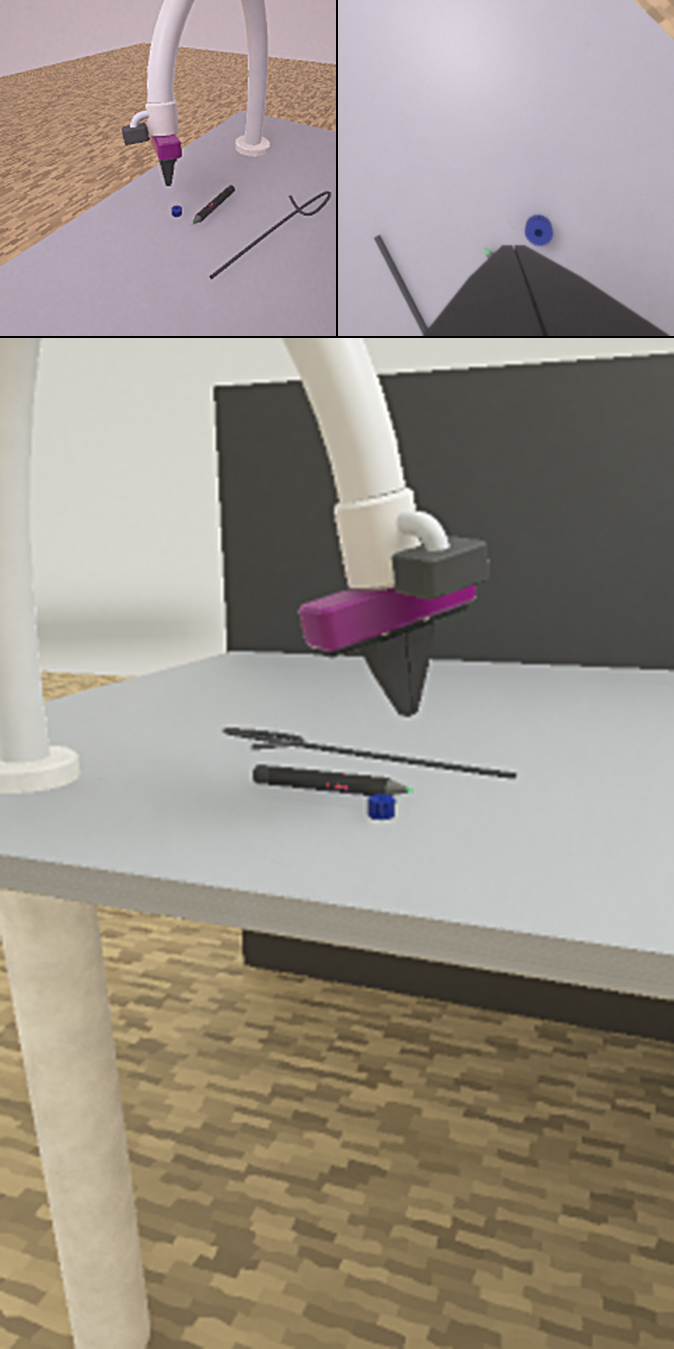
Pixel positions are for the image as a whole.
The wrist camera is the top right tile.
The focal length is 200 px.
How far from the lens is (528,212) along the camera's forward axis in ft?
0.565

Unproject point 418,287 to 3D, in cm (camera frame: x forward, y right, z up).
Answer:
(19.5, -8.8, -11.8)

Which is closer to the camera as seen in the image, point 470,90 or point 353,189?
point 470,90

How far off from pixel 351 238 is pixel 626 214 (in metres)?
0.261

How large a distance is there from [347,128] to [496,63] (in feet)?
0.533

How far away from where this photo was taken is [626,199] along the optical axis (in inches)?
6.31

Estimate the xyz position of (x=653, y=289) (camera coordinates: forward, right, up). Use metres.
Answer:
(0.163, 0.109, -0.091)

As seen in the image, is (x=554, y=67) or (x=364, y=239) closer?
(x=554, y=67)

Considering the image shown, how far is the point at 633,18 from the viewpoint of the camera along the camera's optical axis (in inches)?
5.89

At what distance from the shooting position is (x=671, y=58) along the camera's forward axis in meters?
0.148

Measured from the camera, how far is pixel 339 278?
0.691 feet

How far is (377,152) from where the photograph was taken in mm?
190

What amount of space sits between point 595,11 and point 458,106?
0.123 m

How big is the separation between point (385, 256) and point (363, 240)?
0.034m

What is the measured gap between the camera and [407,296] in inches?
7.55

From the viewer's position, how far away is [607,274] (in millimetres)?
167

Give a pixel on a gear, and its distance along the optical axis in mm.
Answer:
(538,234), 162 mm
